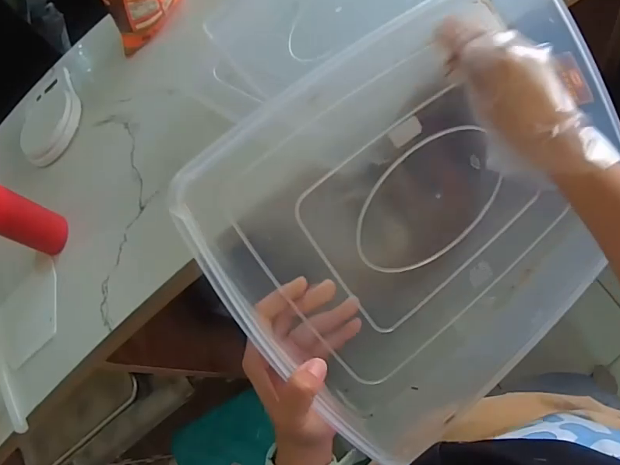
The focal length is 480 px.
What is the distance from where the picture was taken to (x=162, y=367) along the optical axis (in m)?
0.787

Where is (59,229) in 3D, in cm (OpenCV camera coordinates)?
(-38.8, -0.4, 66.3)

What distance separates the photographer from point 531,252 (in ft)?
1.433

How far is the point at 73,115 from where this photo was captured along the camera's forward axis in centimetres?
74.0

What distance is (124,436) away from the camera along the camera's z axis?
36.42 inches

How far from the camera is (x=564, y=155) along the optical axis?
30.6cm

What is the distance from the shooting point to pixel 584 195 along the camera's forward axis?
0.994 ft

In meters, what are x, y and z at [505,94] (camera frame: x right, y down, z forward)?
(0.141, -0.103, 0.323)

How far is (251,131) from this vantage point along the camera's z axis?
0.278 metres

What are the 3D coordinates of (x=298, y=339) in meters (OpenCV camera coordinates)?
(-0.011, 0.085, 0.380)

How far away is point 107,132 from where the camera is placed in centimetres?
71.8

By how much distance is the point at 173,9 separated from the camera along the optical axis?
0.750 metres
